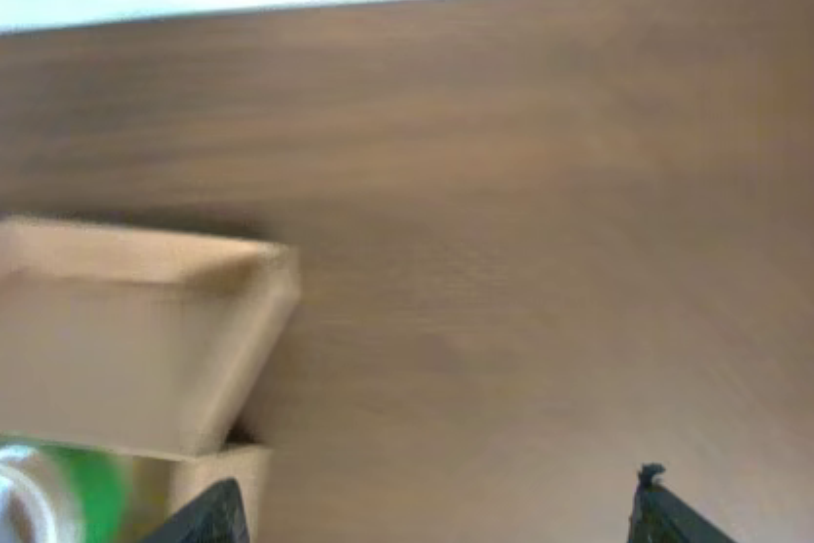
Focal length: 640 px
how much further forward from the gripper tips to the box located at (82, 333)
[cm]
27.8 cm.
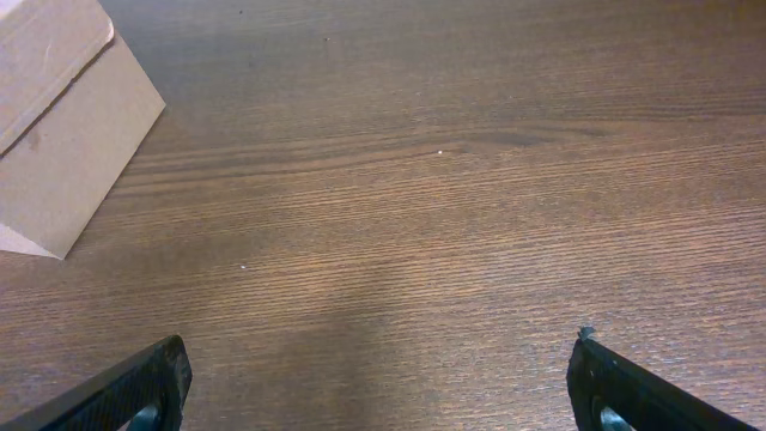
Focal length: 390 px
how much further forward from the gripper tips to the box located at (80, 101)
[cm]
15.9 cm.
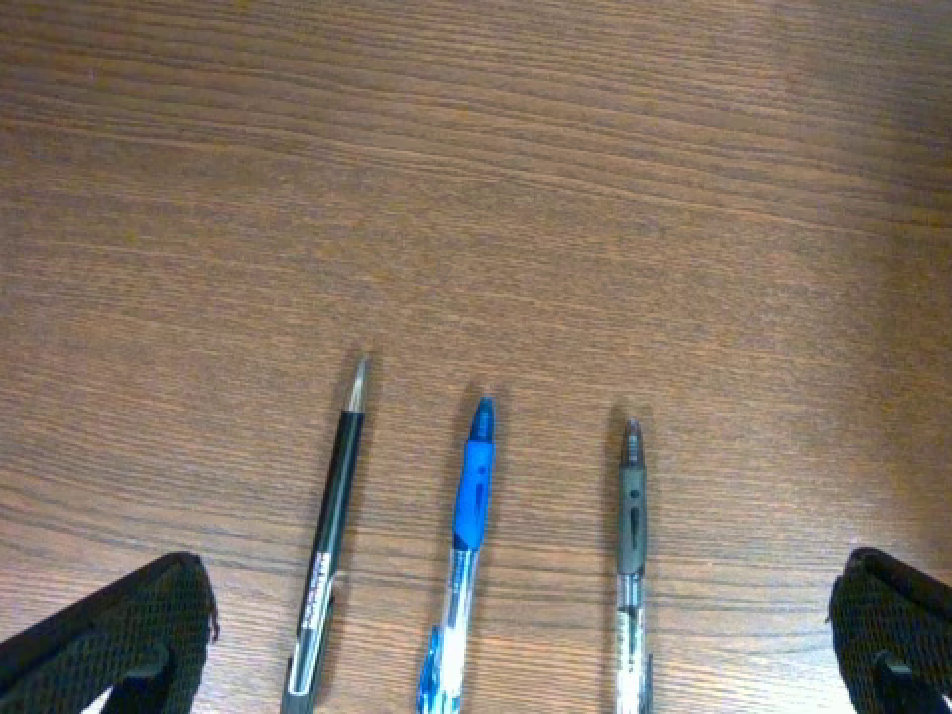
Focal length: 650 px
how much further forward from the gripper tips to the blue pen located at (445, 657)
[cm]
9.7 cm.
